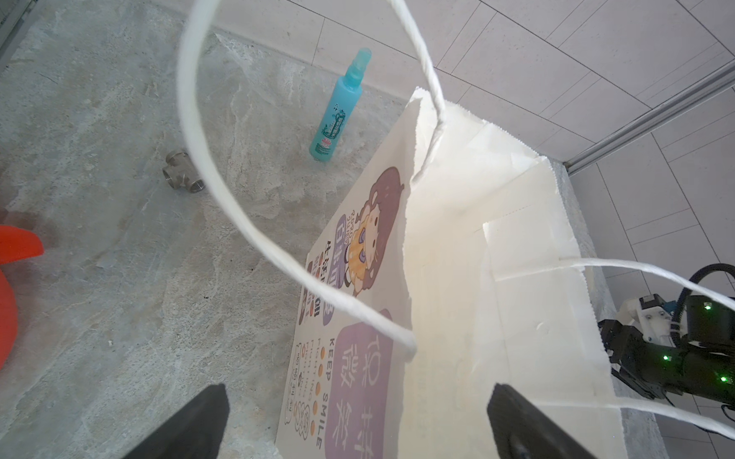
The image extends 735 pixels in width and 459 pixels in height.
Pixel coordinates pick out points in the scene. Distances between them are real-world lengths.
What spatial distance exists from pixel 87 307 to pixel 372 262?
0.982 ft

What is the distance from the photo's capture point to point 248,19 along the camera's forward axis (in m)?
0.51

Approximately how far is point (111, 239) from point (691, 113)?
116.5 centimetres

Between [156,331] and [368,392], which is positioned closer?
[368,392]

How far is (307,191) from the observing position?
423mm

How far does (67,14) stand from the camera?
36.2 cm

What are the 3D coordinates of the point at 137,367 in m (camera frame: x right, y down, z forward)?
(-0.224, 0.126, 0.264)

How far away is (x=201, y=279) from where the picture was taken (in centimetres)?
31.7

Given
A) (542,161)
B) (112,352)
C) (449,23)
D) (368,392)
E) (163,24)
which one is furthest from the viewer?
(449,23)

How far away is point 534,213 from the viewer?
20.6 cm

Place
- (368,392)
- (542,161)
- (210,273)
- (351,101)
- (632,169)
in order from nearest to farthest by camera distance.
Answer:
(368,392) → (542,161) → (210,273) → (351,101) → (632,169)

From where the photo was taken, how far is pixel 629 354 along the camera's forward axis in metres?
0.45

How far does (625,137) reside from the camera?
0.78 metres

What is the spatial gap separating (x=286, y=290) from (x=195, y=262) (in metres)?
0.11

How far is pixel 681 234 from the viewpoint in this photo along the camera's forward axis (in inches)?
26.63

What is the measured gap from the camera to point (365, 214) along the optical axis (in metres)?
0.20

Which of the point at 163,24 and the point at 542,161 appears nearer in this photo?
the point at 542,161

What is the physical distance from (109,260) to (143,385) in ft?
0.41

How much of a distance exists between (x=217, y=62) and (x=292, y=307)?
0.38 m

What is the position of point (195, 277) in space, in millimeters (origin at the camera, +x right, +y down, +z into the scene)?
(-198, 52, 315)

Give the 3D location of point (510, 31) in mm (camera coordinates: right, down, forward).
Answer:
(273, -355, 552)

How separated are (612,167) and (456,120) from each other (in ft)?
3.01

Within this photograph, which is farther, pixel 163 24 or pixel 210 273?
pixel 163 24
